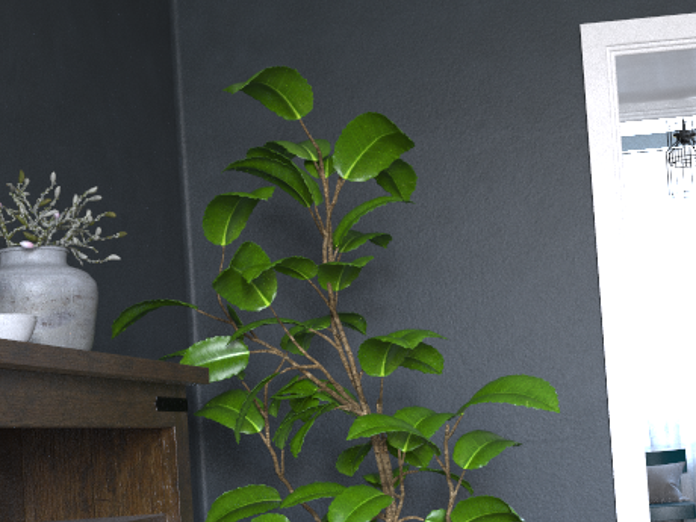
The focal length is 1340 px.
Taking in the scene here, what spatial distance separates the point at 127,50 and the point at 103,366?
191 centimetres

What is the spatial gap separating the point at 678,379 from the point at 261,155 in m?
5.78

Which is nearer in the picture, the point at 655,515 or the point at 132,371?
the point at 132,371

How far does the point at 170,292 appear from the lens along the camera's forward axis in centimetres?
438

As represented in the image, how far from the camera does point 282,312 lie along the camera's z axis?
450cm

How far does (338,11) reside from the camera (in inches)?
180

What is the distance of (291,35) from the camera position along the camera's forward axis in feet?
15.1

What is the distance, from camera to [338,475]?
14.4 ft

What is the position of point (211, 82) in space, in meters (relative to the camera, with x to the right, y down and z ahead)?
(-0.45, -0.59, 4.64)

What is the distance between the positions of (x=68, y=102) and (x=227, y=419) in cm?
95

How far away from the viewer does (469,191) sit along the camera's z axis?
4.41 meters

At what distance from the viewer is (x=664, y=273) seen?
867cm

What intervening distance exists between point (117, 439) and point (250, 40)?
193cm

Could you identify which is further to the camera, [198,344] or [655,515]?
[655,515]

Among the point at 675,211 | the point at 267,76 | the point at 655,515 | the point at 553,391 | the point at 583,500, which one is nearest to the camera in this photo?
the point at 553,391

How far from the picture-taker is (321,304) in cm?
447

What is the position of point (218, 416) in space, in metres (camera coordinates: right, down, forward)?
(-0.34, 0.41, 3.59)

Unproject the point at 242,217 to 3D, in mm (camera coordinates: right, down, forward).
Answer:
(-262, -108, 3472)

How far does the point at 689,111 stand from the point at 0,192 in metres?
2.92

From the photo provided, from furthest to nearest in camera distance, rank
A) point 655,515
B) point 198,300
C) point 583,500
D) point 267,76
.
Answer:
point 655,515
point 198,300
point 583,500
point 267,76

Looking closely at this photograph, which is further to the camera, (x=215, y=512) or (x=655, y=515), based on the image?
(x=655, y=515)

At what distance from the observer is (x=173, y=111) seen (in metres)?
4.61

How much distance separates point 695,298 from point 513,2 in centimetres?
462
